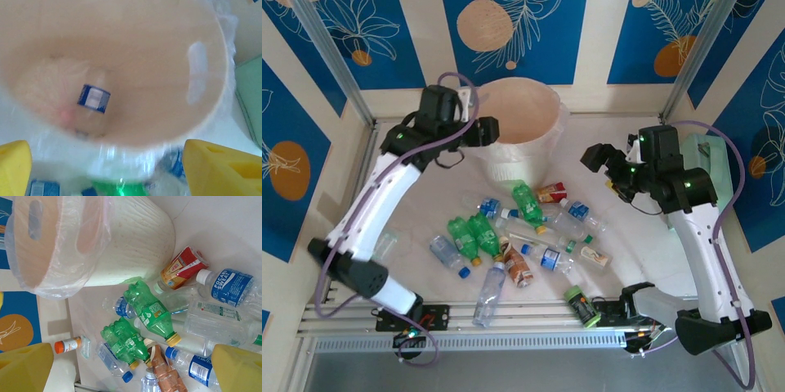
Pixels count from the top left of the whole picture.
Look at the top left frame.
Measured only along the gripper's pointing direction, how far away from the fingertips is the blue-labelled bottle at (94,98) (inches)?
11 inches

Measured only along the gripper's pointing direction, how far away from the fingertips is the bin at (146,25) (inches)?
11 inches

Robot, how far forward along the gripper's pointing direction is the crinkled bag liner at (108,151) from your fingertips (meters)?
0.04 meters

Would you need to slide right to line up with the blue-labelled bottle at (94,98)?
no

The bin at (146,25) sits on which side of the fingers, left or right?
right

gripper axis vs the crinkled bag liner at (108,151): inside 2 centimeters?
no

